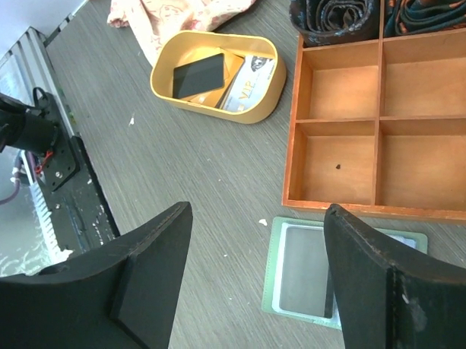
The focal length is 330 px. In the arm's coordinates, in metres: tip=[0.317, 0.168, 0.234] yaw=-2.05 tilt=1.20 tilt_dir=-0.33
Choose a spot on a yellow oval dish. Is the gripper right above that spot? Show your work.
Yellow oval dish: pixel (191, 42)
Going straight down, the gripper lands at: (336, 244)
Error right in the picture ≈ -0.181 m
Error up in the picture ≈ 0.286 m
Picture right, in the arm's axes = (cos(yaw), sin(yaw)) = (cos(-2.05), sin(-2.05)) = (-0.461, -0.887)
Picture up, in the arm's axes = (-sin(yaw), cos(yaw)) = (0.887, -0.461)
Move = error right × picture right + error up × picture up = -0.181 × (-0.461, -0.887) + 0.286 × (0.887, -0.461) = (0.337, 0.029) m
New position = tip + move = (0.317, 0.168) + (0.337, 0.029) = (0.654, 0.197) m
Length of the move = √(0.337² + 0.029²) = 0.338 m
Lined up (within 0.02 m)? 0.338 ≥ 0.02, so no
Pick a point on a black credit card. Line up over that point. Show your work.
Black credit card: pixel (198, 77)
Going straight down, the gripper lands at: (336, 244)
Error right in the picture ≈ -0.175 m
Error up in the picture ≈ 0.236 m
Picture right, in the arm's axes = (cos(yaw), sin(yaw)) = (cos(-2.05), sin(-2.05)) = (-0.461, -0.887)
Picture up, in the arm's axes = (-sin(yaw), cos(yaw)) = (0.887, -0.461)
Move = error right × picture right + error up × picture up = -0.175 × (-0.461, -0.887) + 0.236 × (0.887, -0.461) = (0.290, 0.046) m
New position = tip + move = (0.317, 0.168) + (0.290, 0.046) = (0.607, 0.214) m
Length of the move = √(0.290² + 0.046²) = 0.294 m
Lined up to begin with (within 0.02 m)? 0.294 ≥ 0.02, so no
